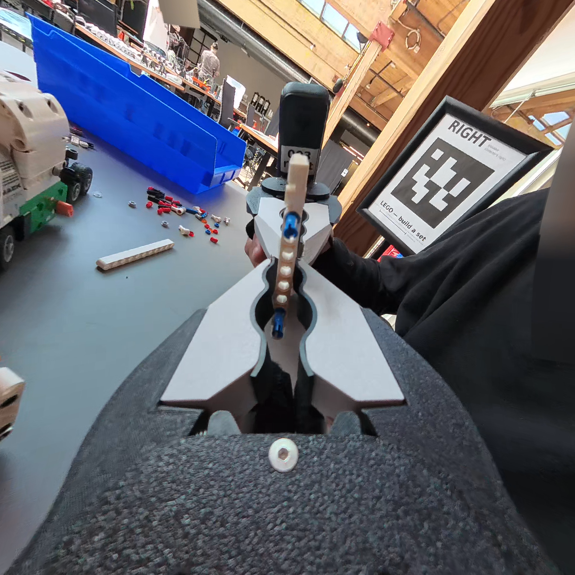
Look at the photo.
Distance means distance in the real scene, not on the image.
> Please compute the straight-line distance between the point at [343, 102] and the point at [404, 379]. Reply in plain English.
Close to 539.9 cm.
> How much further from the lens than the point at [404, 379] is the point at [343, 102]? Reply in plain English.
Estimated 418.2 cm.
> What distance is the point at [77, 288] from the camera at? Reply in plain English.
Depth: 17.7 cm.
> How far do you reckon the point at [309, 137] is from the point at [179, 136]? Reply in plain English.
approx 25.5 cm
> What is the depth value of the point at [309, 137]? Reply in plain English.
It's 23.6 cm away.
